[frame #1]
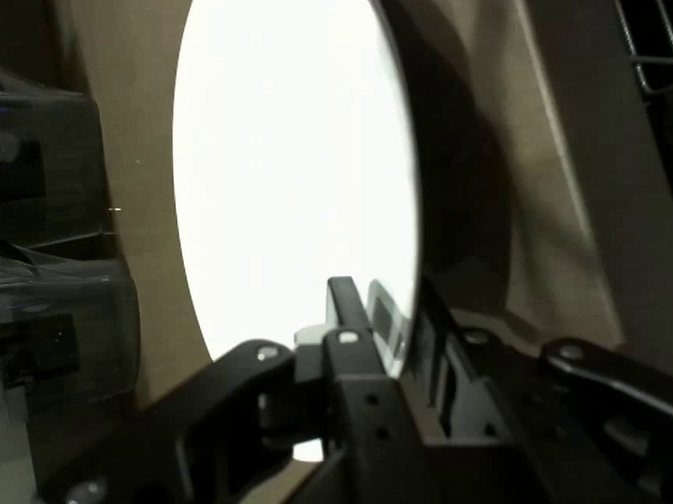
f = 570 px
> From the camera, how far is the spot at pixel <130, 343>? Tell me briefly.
The camera is 53.7 centimeters from the spot at pixel <130, 343>.
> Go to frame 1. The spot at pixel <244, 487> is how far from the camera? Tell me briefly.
The camera is 11.4 centimeters from the spot at pixel <244, 487>.
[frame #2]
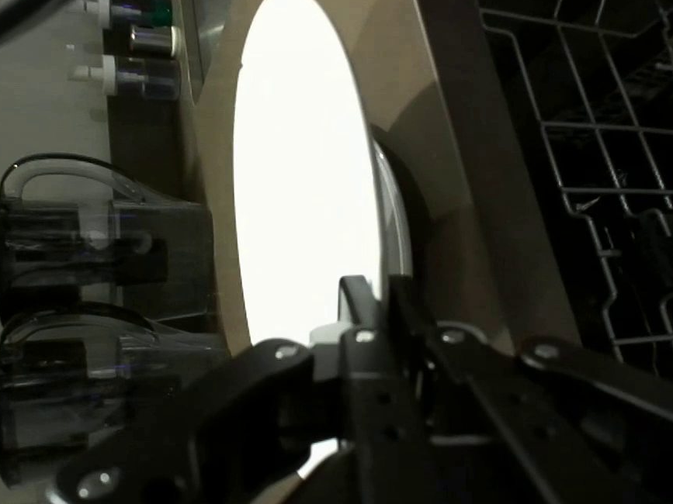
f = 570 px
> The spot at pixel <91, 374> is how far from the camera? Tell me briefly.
Looks like 61.2 centimeters.
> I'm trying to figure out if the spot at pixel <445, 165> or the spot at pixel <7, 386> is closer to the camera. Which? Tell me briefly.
The spot at pixel <445, 165> is nearer the lens.
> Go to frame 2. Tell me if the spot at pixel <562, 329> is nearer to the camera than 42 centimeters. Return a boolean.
True
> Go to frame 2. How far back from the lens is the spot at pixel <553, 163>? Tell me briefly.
Estimated at 43.8 centimeters.
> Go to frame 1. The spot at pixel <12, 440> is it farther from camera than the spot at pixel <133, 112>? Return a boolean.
True
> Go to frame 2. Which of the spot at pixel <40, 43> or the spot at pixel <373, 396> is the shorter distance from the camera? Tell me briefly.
The spot at pixel <373, 396> sits closer.
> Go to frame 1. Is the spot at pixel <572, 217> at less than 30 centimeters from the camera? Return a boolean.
True
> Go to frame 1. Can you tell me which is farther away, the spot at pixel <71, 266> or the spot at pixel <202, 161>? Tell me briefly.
That's the spot at pixel <71, 266>.
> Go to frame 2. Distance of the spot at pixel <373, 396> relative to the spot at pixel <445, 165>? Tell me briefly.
Best guess: 20.7 centimeters.
